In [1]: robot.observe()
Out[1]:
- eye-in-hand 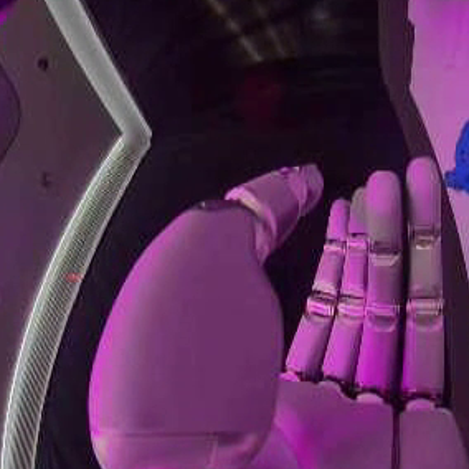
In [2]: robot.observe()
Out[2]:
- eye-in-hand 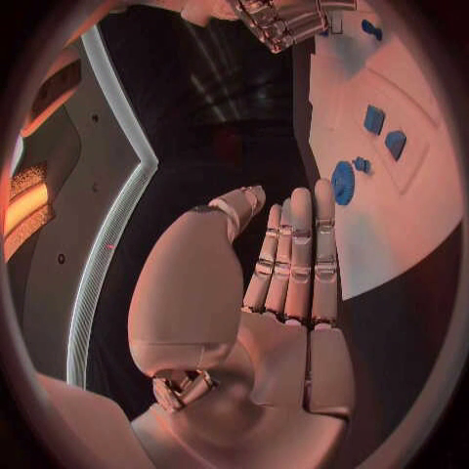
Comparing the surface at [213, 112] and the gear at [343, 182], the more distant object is the surface at [213, 112].
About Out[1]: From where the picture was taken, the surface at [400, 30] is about 24.3 cm away.
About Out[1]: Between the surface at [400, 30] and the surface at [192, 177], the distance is 93.2 cm.
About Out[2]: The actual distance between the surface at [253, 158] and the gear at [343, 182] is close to 84.3 cm.
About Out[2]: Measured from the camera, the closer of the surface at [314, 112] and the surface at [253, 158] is the surface at [314, 112].
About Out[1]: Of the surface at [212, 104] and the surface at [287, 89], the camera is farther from the surface at [212, 104].
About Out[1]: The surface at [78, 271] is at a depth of 110.5 cm.
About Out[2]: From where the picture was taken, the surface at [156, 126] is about 105.4 cm away.
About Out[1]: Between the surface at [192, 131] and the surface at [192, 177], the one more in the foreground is the surface at [192, 177].
